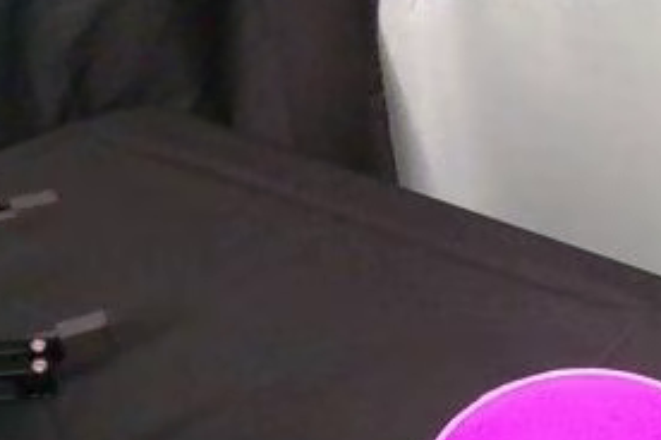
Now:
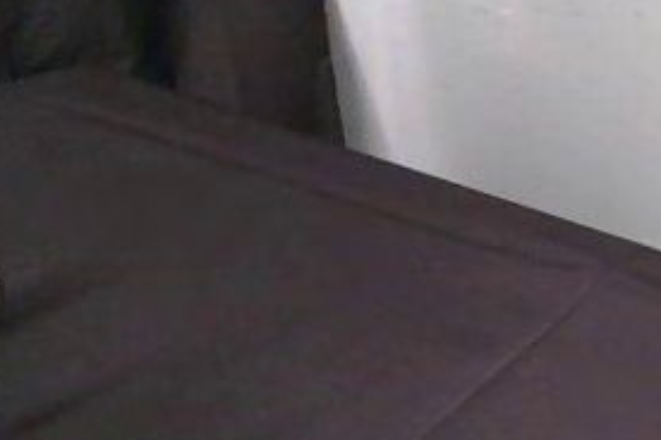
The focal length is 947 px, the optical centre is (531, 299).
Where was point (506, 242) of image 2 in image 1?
[556, 281]
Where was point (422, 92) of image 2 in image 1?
[466, 123]
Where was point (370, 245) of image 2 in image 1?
[428, 284]
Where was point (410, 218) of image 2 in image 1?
[465, 258]
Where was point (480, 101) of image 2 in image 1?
[522, 133]
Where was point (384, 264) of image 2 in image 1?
[442, 303]
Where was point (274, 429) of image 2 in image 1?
out of view
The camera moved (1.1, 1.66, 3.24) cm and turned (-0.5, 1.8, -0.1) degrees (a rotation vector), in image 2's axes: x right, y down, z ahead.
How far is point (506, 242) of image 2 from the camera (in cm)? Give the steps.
Match in image 1: (556, 281)
Lens distortion: small
Without the rotation = (556, 281) rotated by (0.5, -1.8, 0.1) degrees = (526, 273)
Shift in y = 273 - 242 = 31 px
Pixels from centre = 273 - 299 = -26 px
Depth = (focal length * move down - pixels from centre * move ahead) / shift = (947 * 1.66 - (-26) * 3.24) / 31 = (1572.02 - (-84.24)) / 31 = 1656.26 / 31 = 53.4 cm
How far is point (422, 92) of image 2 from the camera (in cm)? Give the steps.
Match in image 1: (466, 123)
Lens distortion: small
Without the rotation = (466, 123) rotated by (0.5, -1.8, 0.1) degrees = (436, 114)
Shift in y = 114 - 92 = 22 px
Pixels from centre = 114 - 299 = -185 px
Depth = (focal length * move down - pixels from centre * move ahead) / shift = (947 * 1.66 - (-185) * 3.24) / 22 = (1572.02 - (-599.4)) / 22 = 2171.42 / 22 = 98.7 cm
